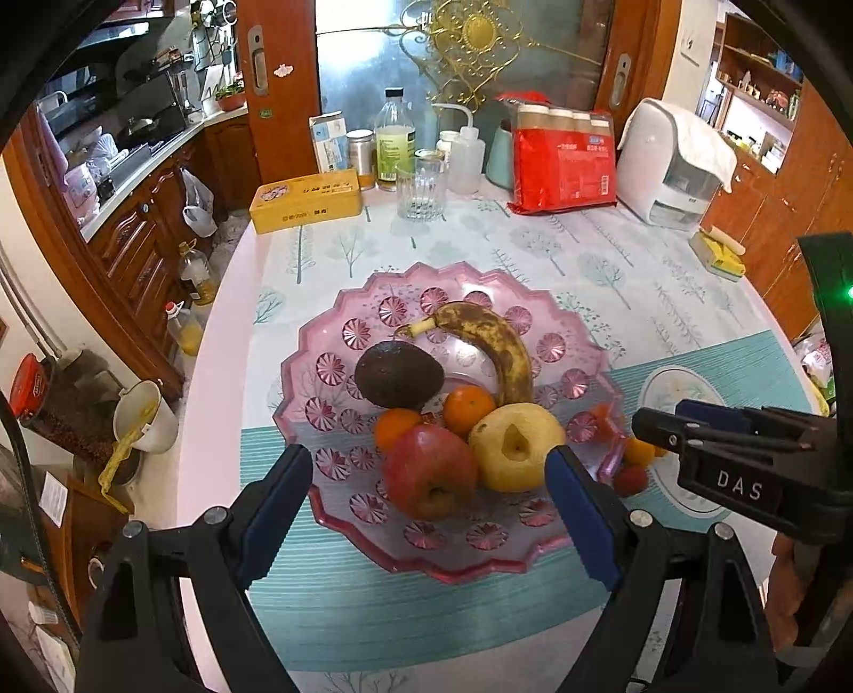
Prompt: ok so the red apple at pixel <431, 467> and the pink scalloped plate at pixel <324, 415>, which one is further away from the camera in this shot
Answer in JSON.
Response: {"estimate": "pink scalloped plate"}

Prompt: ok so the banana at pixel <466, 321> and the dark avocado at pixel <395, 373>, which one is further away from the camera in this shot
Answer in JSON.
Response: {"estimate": "banana"}

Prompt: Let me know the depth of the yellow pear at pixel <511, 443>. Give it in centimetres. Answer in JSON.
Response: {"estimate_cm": 22}

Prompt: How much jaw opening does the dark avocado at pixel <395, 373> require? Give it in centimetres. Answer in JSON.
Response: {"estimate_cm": 7}

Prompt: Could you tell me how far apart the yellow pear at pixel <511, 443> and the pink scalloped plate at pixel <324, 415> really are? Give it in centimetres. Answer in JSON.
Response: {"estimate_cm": 15}

